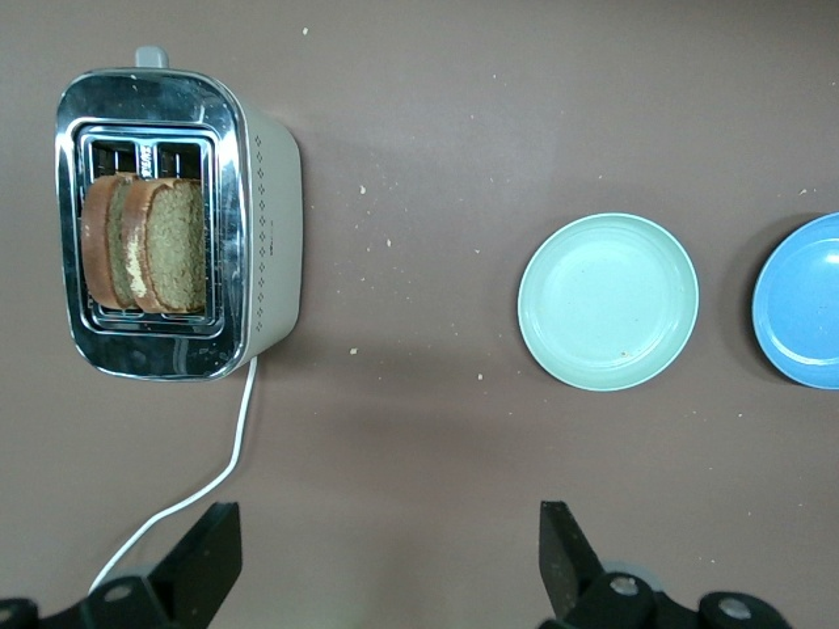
If a hook dragged the toaster horizontally until it reached the nearer side edge of the picture, would it move left or right?
(a) left (b) right
Answer:
a
To tow the toaster further from the centre of the photo, which side of it should the rope be tied to, left or right?
(a) left (b) right
Answer:
a
